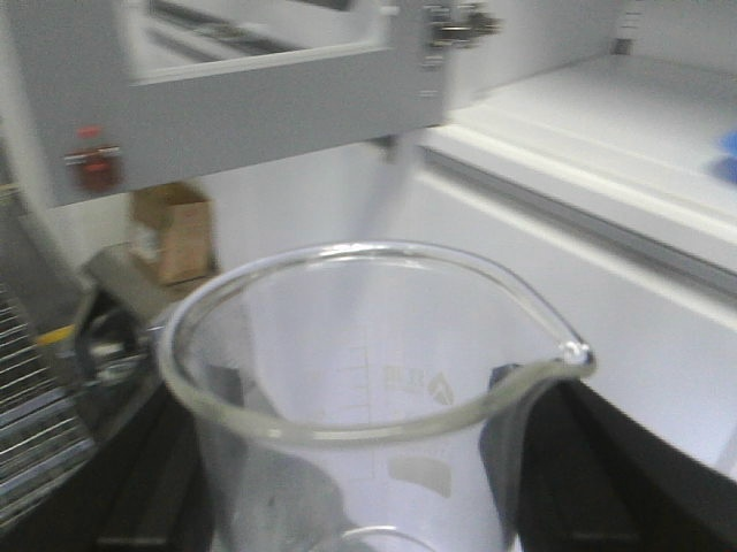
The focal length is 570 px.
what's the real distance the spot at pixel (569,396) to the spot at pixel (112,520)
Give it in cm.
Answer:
Looks like 7.0 cm.
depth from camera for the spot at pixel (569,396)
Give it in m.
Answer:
About 0.094 m.
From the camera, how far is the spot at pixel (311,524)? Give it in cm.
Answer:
8.9 cm.
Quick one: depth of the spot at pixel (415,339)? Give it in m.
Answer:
0.122 m from the camera.
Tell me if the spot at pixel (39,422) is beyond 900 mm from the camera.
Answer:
Yes
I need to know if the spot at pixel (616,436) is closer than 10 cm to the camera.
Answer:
Yes
